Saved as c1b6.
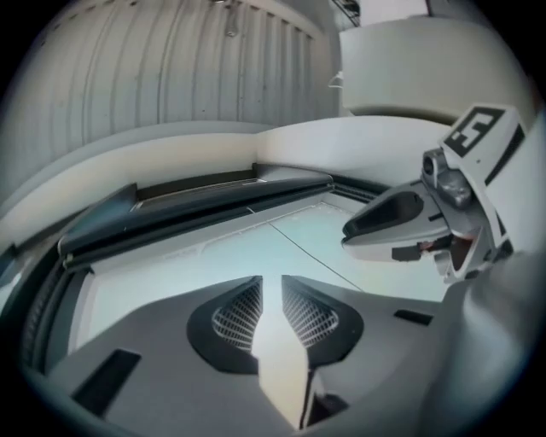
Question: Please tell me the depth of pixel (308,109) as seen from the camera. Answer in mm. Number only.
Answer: 1429

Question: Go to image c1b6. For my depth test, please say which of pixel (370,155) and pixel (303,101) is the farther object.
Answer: pixel (303,101)

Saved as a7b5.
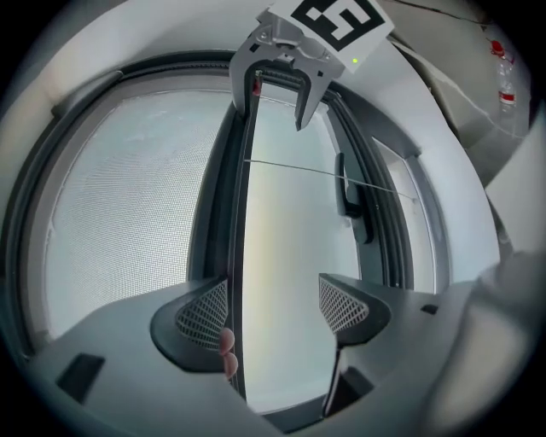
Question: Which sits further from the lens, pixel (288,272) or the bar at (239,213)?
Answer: pixel (288,272)

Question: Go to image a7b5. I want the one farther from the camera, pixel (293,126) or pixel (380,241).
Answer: pixel (293,126)

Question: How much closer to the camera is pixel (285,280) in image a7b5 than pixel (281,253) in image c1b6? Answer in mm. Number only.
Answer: 79

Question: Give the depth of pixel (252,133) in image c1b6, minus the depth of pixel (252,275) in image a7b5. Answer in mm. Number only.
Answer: 861

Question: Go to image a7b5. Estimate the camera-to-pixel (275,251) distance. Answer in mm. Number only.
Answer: 186

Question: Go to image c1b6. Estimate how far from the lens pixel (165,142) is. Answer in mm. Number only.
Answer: 609

